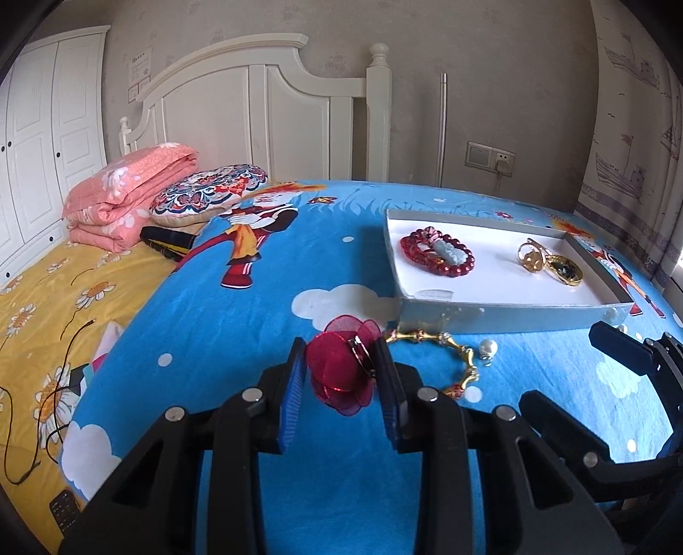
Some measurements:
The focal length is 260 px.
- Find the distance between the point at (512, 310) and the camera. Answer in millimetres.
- I'd estimate 162mm.
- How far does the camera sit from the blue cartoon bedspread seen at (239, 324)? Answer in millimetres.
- Close to 193mm.
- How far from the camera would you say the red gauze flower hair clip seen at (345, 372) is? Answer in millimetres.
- 107mm or so.
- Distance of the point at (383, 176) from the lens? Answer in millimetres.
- Depth: 810mm.
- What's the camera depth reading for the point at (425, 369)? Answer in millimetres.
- The camera is 159mm from the point at (425, 369).
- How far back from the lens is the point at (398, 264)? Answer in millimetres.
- About 252mm.
